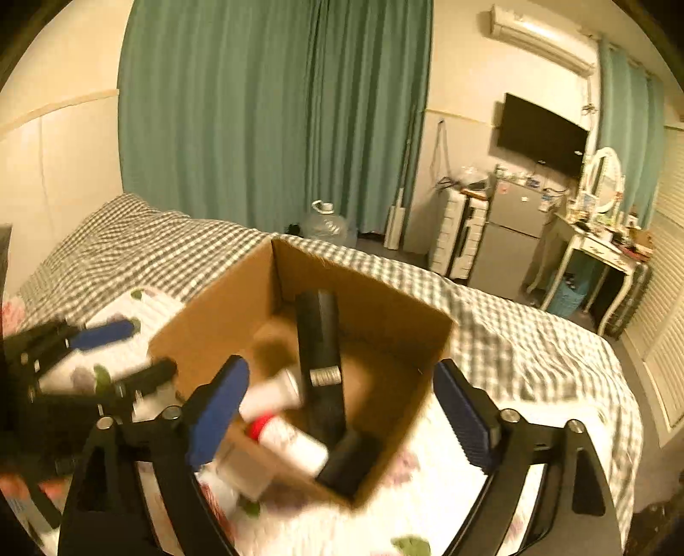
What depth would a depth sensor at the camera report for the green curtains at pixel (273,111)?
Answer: Maybe 1442 millimeters.
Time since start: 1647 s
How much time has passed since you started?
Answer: 1647 s
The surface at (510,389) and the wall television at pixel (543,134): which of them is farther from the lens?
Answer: The wall television at pixel (543,134) lies farther out.
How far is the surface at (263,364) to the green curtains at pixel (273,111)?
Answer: approx 1747 millimeters
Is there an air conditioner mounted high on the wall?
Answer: Yes, there is.
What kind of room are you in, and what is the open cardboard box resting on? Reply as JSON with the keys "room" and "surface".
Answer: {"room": "bedroom", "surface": "bed"}
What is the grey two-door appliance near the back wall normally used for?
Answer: It is a refrigerator, used to keep food and drinks cold.
